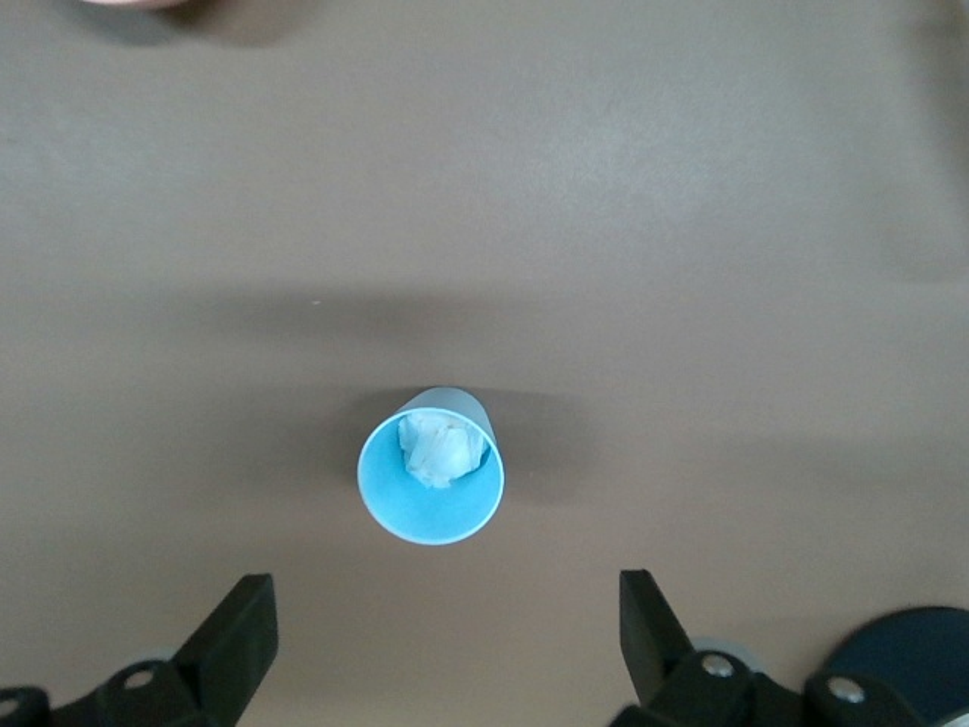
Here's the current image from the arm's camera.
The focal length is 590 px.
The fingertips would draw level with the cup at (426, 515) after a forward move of 166 millimetres.
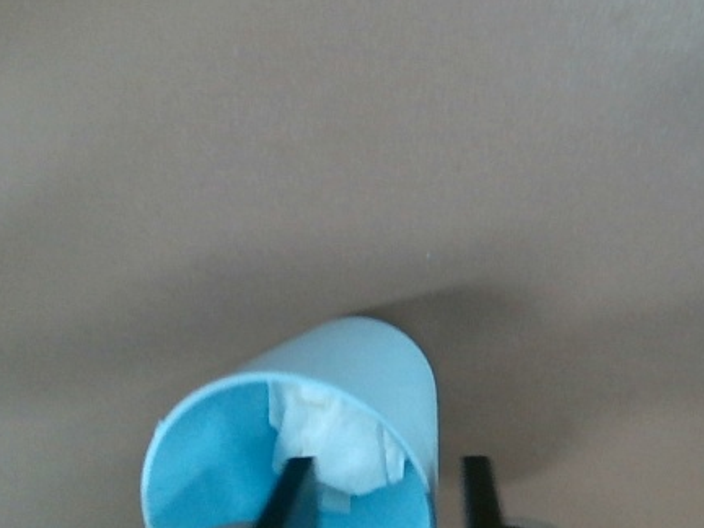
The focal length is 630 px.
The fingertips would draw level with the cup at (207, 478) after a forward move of 8 millimetres.
